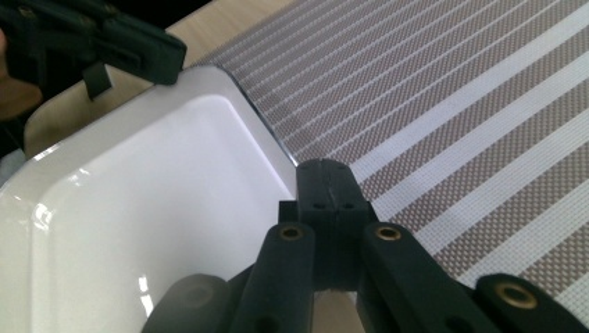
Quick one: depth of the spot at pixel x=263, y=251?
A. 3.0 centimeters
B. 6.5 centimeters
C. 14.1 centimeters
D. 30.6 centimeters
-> B
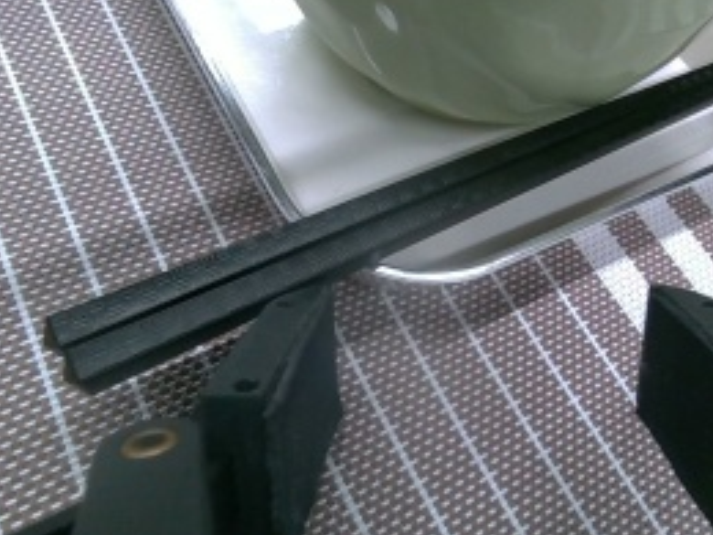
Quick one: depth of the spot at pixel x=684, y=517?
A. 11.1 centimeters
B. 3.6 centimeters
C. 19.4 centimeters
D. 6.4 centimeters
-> A
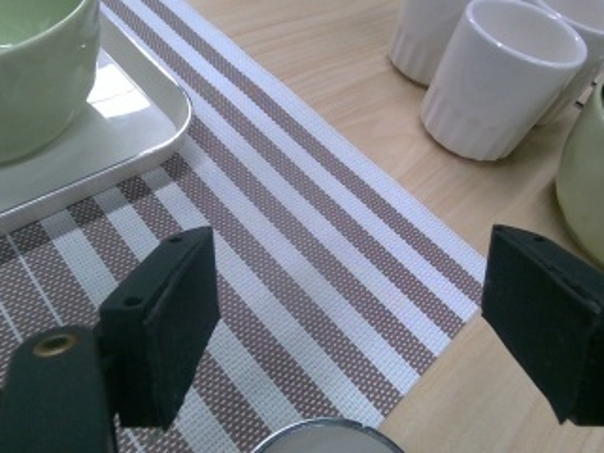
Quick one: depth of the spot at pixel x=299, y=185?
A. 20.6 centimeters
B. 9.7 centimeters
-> A
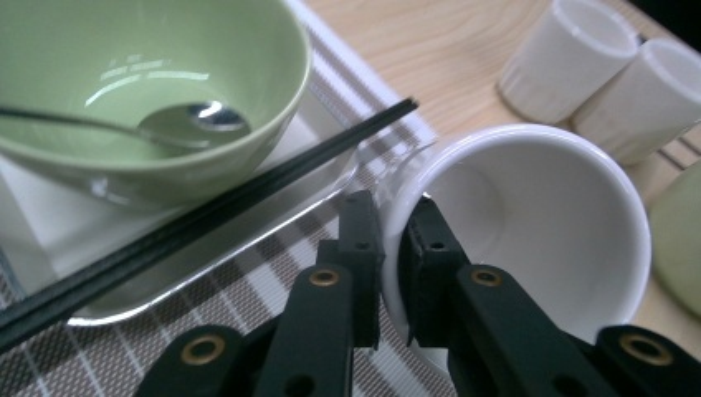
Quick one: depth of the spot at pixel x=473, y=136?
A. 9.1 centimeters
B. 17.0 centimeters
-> A
